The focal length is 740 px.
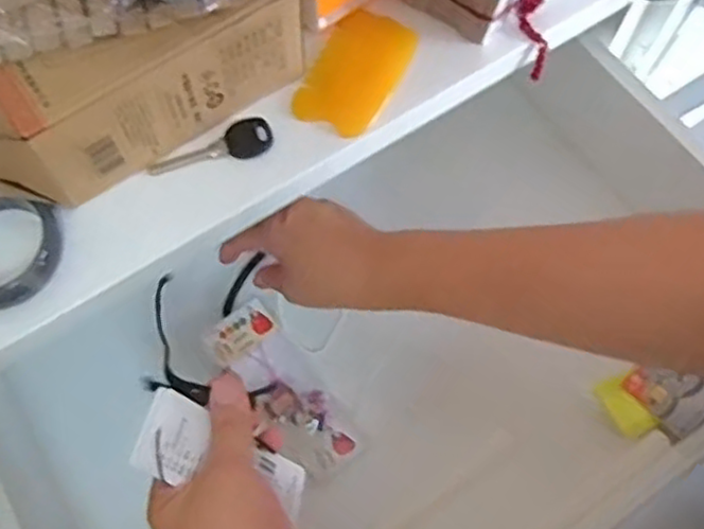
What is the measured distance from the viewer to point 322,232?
1.552 feet

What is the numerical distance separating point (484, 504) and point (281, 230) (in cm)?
24.0

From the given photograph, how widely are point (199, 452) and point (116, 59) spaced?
0.682ft

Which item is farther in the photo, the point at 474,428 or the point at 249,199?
the point at 474,428

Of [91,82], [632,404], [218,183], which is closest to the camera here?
[91,82]

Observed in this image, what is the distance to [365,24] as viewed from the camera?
0.480 m

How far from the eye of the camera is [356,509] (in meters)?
0.519

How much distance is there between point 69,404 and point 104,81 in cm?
26.6

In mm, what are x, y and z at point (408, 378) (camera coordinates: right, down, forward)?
(42, 85, 555)

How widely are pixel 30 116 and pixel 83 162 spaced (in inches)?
1.63

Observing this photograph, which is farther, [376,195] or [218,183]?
[376,195]

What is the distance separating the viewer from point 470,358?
0.560 metres

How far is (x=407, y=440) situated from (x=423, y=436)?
0.040 feet

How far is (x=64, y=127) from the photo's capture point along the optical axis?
359mm

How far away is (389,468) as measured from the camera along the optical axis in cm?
53.4

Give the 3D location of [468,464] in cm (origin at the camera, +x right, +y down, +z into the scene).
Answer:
(8.3, 14.3, 53.9)

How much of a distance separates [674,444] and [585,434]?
0.059 meters

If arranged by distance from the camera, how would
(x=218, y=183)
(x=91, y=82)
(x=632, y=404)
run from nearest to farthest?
1. (x=91, y=82)
2. (x=218, y=183)
3. (x=632, y=404)

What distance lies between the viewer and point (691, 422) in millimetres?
528

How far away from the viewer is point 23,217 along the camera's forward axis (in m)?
0.422

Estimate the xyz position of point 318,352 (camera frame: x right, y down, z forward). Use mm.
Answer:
(-26, 66, 556)

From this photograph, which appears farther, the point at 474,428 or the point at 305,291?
the point at 474,428

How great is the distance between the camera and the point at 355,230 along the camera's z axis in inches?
18.76
